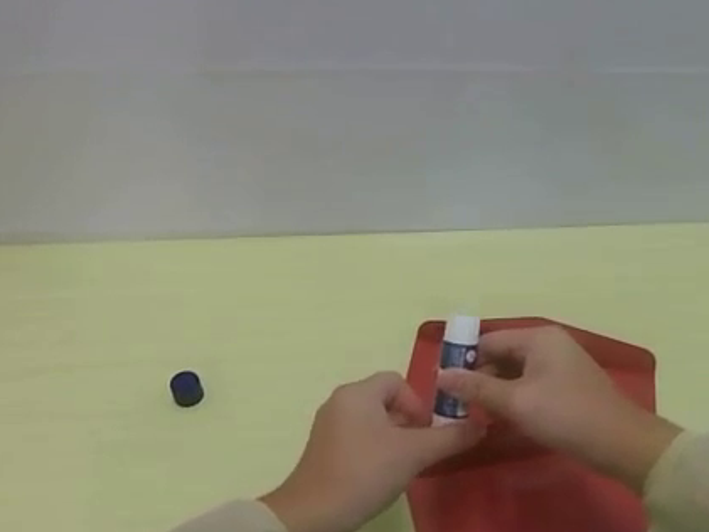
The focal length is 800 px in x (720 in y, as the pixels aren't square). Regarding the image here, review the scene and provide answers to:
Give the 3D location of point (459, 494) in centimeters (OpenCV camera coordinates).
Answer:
(8.2, 19.3, 63.5)

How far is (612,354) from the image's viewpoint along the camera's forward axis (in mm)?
715

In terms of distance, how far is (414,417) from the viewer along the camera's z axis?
566mm

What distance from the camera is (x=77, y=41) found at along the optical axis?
26.28 inches

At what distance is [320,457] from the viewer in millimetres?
512

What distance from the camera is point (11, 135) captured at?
748 millimetres

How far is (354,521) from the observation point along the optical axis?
1.604 ft

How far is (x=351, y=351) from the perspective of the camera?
0.730 m

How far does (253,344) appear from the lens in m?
0.738

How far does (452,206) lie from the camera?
2.603 feet
